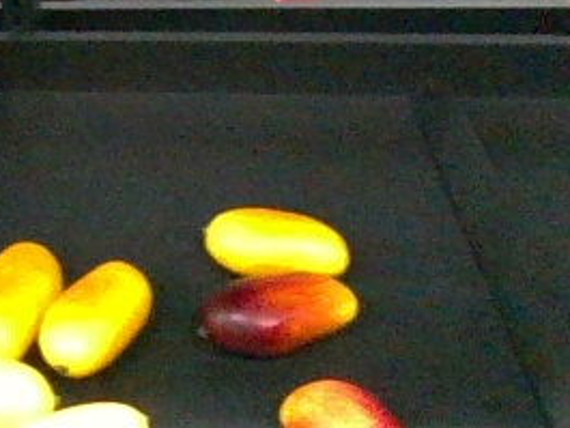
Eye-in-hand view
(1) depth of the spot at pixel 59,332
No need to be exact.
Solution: Its depth is about 61 cm.
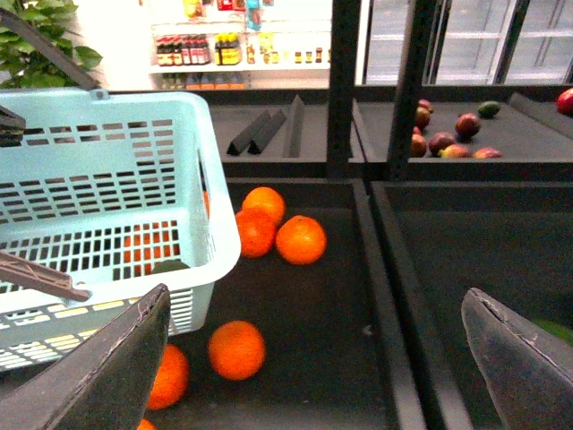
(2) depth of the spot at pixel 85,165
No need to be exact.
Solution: Its depth is about 48 cm.
